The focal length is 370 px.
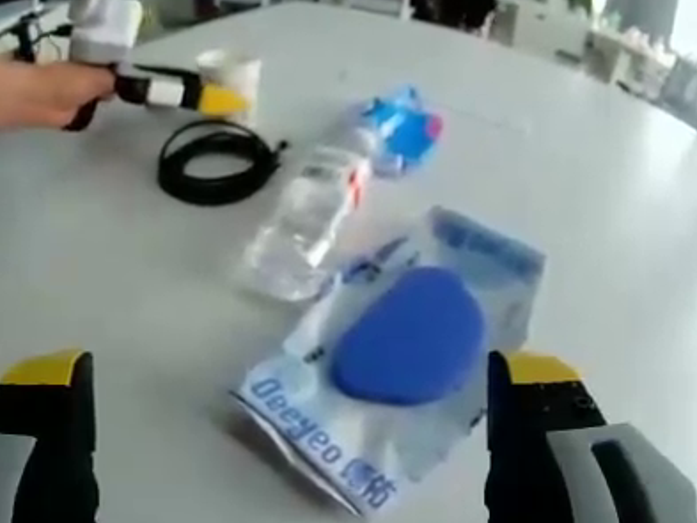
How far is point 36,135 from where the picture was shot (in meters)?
0.339

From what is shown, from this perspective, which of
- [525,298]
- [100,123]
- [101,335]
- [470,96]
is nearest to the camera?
[101,335]

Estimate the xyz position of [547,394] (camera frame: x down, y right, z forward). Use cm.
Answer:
(3.9, 5.6, 9.1)

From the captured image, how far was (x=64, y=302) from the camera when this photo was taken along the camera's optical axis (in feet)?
0.678

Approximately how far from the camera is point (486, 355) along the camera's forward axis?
21.5 centimetres

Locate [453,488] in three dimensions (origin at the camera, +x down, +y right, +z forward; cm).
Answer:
(12.3, 6.0, 17.1)

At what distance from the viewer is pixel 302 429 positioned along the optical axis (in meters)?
0.168

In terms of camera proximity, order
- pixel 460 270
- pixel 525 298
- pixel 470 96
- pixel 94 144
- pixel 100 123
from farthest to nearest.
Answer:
pixel 470 96 → pixel 100 123 → pixel 94 144 → pixel 460 270 → pixel 525 298

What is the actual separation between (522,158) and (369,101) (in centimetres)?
21.5

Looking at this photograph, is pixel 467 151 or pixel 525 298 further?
pixel 467 151

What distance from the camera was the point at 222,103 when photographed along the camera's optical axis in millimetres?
322

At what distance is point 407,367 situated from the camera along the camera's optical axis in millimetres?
205

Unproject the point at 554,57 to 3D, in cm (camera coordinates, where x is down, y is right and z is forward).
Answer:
(-151.6, 175.9, 240.3)

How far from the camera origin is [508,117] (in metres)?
0.493

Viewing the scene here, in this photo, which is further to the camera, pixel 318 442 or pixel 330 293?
pixel 330 293

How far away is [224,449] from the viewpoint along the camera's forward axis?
0.563ft

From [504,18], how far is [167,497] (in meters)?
3.243

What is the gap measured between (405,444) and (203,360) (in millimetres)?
122

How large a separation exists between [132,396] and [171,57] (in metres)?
0.611

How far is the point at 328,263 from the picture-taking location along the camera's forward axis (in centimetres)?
27.1

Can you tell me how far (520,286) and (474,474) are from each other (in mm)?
131

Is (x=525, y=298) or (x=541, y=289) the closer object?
(x=525, y=298)

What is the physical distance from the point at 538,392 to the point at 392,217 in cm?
23.4
